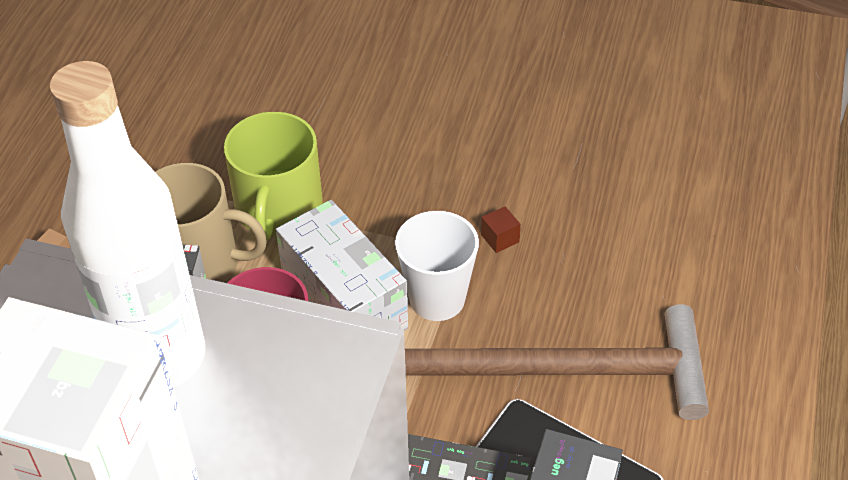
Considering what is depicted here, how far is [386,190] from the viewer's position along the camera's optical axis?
135.7 cm

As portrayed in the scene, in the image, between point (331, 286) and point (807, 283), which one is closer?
point (331, 286)

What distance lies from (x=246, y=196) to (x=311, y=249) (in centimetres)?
11.4

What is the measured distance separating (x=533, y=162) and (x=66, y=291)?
0.64m

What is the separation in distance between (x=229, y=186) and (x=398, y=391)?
1.827 feet

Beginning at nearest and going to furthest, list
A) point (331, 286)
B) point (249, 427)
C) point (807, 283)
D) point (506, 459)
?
point (249, 427) < point (506, 459) < point (331, 286) < point (807, 283)

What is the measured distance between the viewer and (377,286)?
46.48 inches

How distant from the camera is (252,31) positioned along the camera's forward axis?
4.990 feet

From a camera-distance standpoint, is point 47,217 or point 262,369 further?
point 47,217

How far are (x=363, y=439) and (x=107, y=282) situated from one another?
179mm

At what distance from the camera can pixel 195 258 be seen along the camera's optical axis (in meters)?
1.18

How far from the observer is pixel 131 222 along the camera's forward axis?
0.70 meters

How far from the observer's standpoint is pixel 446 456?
3.497ft

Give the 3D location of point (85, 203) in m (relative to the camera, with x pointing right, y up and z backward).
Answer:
(-0.178, 0.019, -0.691)

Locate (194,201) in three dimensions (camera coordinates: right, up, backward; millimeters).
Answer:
(-225, 38, -1283)

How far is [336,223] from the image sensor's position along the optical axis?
1230mm

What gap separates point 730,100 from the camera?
4.721 feet
